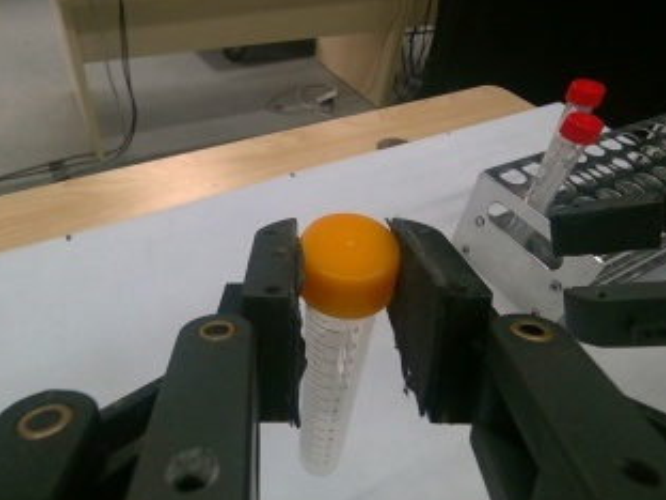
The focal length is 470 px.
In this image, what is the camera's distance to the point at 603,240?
8.16 inches

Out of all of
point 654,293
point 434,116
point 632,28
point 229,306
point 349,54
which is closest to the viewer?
point 229,306

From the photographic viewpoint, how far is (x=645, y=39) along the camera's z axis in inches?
40.42

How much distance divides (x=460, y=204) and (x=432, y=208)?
1.17 inches

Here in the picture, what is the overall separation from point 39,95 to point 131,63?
457mm

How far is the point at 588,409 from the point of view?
0.058 meters

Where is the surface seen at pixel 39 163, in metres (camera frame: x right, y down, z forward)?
(-1.002, -0.296, 1.500)

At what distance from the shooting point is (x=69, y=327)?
0.285m

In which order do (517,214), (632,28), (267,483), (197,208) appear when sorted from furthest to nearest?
1. (632,28)
2. (197,208)
3. (517,214)
4. (267,483)

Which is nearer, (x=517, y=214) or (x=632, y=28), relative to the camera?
(x=517, y=214)

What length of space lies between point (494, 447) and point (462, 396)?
0.011m

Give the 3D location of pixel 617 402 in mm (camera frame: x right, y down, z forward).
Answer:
(35, 19, 59)

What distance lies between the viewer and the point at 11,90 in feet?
6.002

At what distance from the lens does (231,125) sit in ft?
5.945

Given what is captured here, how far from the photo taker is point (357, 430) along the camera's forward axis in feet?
0.872

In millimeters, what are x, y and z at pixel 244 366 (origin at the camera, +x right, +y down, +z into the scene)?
(-12, 16, 63)

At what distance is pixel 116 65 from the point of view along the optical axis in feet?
6.733

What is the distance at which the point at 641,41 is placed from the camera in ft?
3.390

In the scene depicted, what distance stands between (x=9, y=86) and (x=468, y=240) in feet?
7.196

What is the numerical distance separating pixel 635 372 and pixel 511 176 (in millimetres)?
155

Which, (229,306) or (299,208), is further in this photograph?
(299,208)

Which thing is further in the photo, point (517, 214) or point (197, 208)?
point (197, 208)

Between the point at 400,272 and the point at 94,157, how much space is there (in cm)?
171.8
